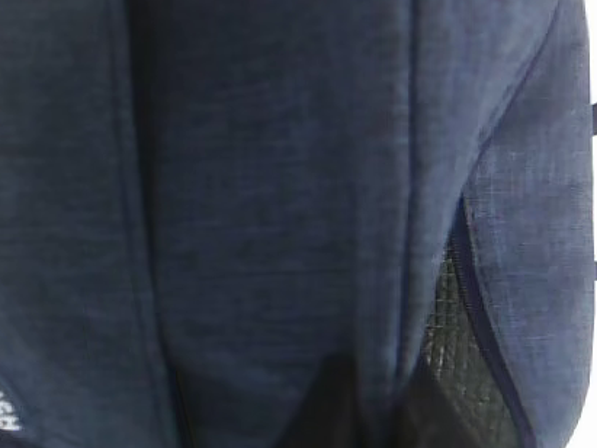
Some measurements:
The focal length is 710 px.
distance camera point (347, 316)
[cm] 11.1 cm
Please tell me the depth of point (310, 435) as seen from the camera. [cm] 9.1 cm
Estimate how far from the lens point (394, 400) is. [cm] 10.0 cm
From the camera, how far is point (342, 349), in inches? 4.4 in
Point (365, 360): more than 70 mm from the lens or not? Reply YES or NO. YES
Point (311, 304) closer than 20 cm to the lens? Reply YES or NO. YES
